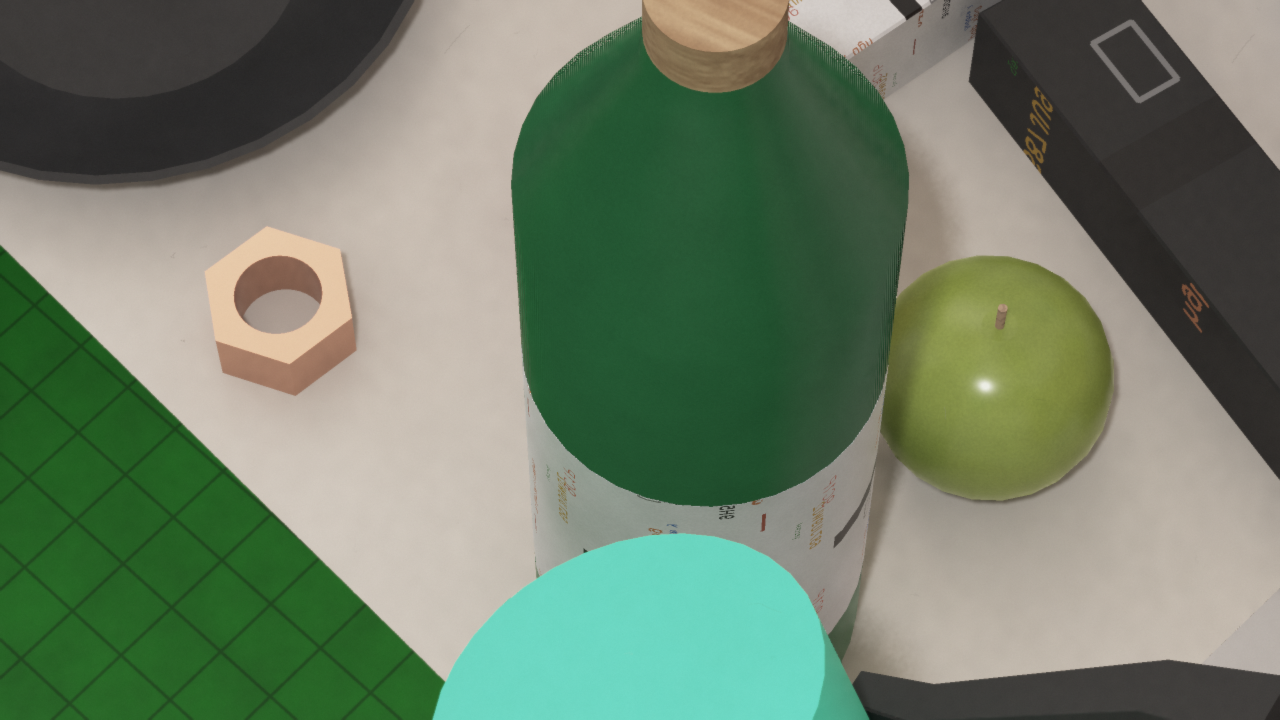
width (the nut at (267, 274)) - 0.038 m
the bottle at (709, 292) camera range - 0.810 m
